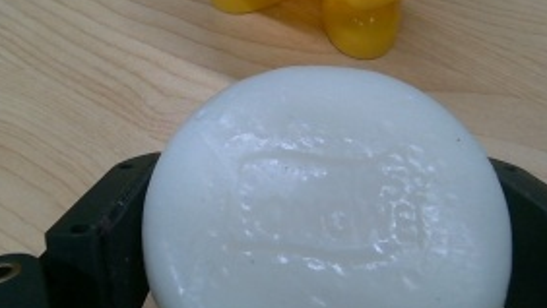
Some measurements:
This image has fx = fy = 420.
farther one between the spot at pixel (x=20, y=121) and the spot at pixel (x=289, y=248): The spot at pixel (x=20, y=121)
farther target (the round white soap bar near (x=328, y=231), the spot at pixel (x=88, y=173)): The spot at pixel (x=88, y=173)
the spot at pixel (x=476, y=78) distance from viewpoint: 6.7 inches
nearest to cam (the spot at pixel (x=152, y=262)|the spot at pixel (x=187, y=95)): The spot at pixel (x=152, y=262)
